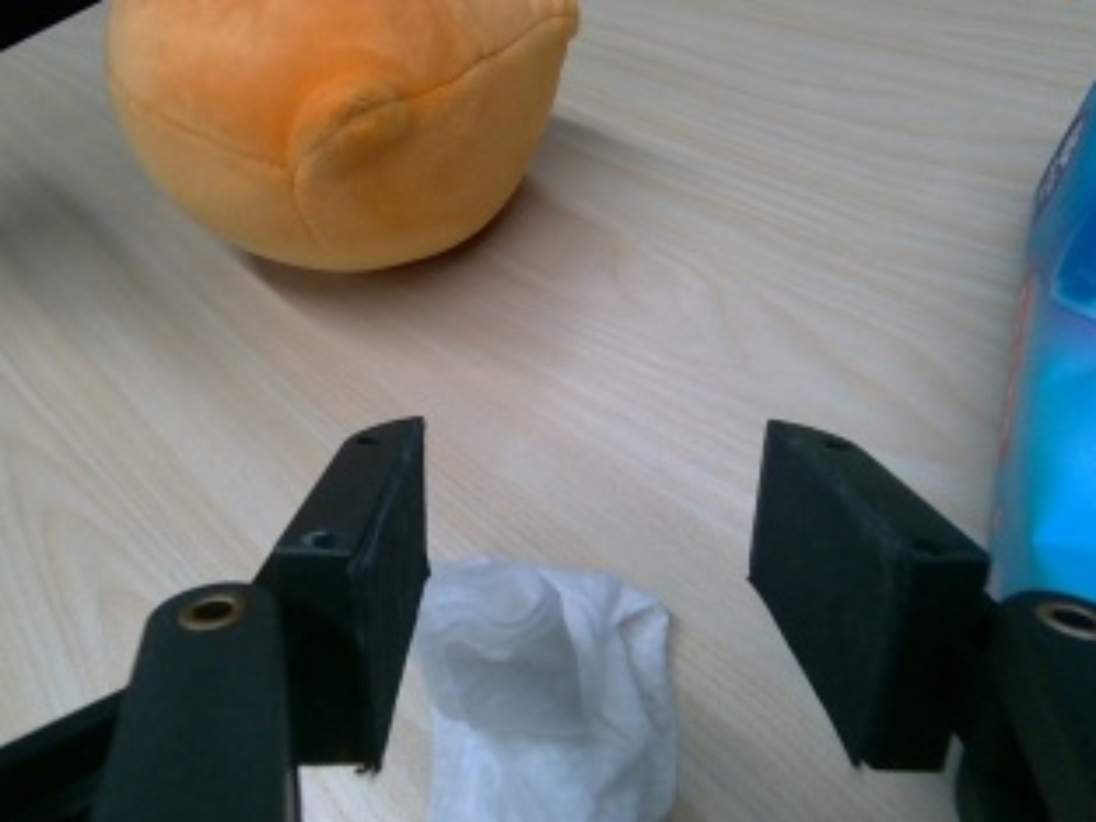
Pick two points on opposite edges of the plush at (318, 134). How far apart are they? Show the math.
True size ≈ 12.2 cm
Opposite edges: (124, 134), (540, 134)
Apparent size = 540 − 124 = 416 px
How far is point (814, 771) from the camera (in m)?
0.146
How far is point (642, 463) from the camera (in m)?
0.198
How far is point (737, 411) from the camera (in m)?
0.202
